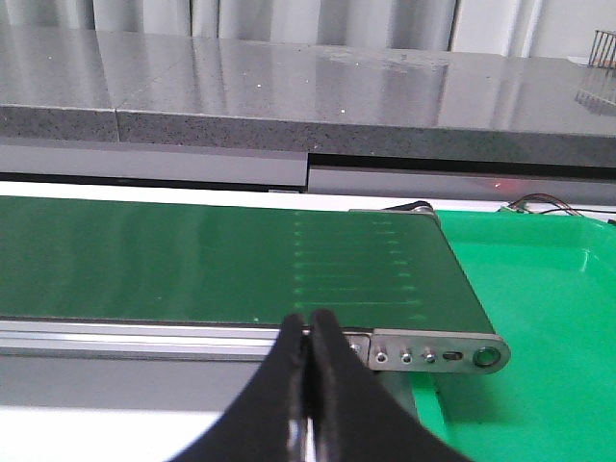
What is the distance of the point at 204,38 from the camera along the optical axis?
3.329ft

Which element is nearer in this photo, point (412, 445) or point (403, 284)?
point (412, 445)

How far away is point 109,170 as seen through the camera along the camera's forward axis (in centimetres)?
58.3

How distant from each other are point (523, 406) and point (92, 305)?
0.935ft

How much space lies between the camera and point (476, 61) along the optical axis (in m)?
0.998

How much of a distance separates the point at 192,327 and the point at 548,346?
0.277 m

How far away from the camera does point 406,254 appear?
35.3 cm

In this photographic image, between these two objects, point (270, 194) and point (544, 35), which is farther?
point (544, 35)

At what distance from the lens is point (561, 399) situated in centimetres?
32.8

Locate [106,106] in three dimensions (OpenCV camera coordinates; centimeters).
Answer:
(-22.7, -13.0, 54.6)

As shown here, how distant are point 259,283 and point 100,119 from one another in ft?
1.111

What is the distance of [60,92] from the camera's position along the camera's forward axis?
0.581m

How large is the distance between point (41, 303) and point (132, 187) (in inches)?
12.73

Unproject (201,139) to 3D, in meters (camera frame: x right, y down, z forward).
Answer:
(-0.121, -0.094, 0.553)

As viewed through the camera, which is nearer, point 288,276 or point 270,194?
point 288,276

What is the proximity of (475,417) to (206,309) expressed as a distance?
0.188m

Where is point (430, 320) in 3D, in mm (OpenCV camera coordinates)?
(76, 61, 289)

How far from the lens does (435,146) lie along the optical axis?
56.3cm

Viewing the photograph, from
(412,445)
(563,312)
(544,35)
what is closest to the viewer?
(412,445)

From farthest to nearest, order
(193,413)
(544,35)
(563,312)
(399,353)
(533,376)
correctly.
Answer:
(544,35) > (563,312) > (533,376) > (193,413) > (399,353)

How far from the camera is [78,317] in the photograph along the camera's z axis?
0.275 metres

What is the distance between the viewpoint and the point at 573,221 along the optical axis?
1.646ft

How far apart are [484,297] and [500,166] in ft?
0.771
